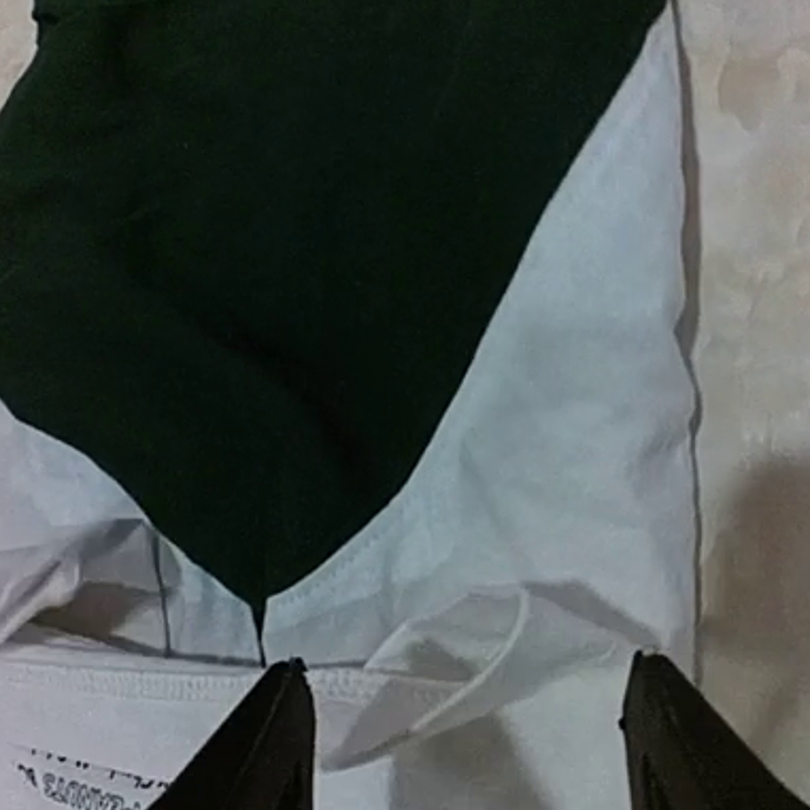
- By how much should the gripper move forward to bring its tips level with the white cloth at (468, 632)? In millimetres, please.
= 33
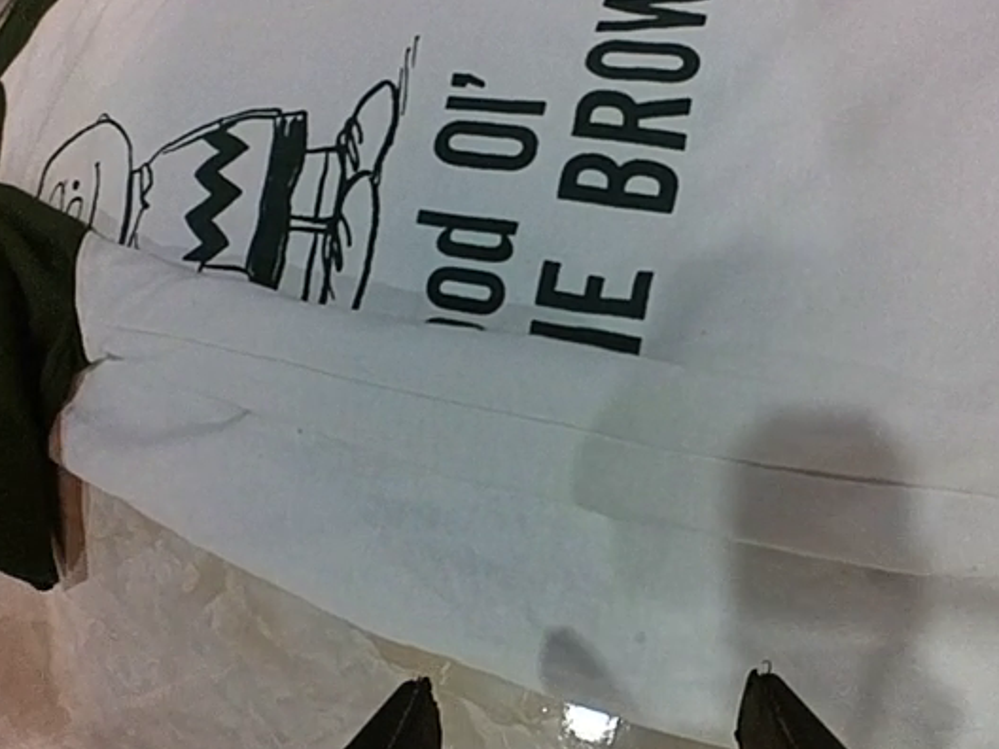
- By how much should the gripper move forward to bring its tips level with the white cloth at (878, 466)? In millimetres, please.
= 55
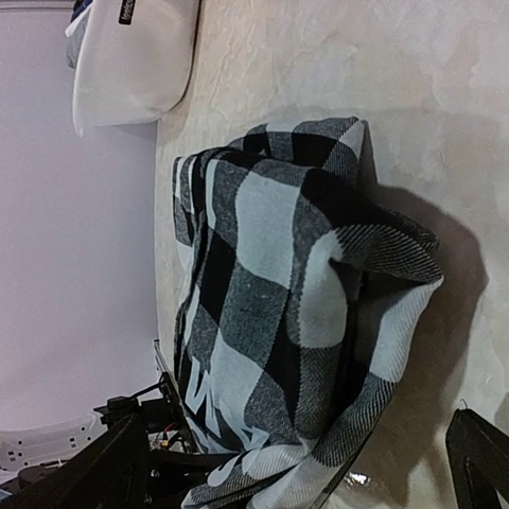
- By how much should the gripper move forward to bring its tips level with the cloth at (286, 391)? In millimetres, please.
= 27
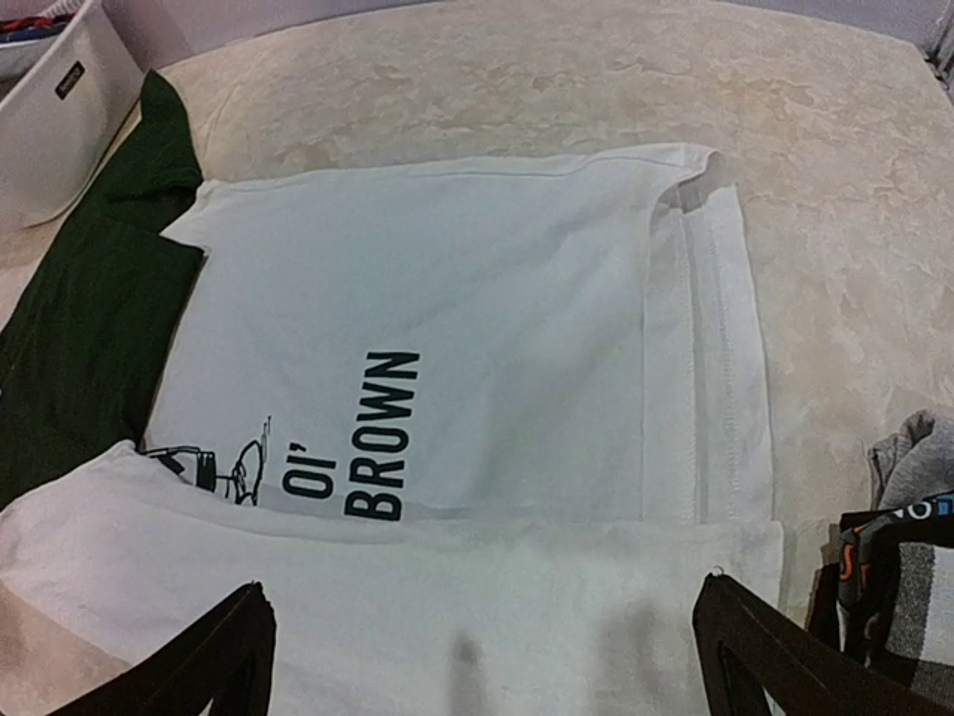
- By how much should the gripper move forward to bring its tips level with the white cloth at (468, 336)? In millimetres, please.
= 186
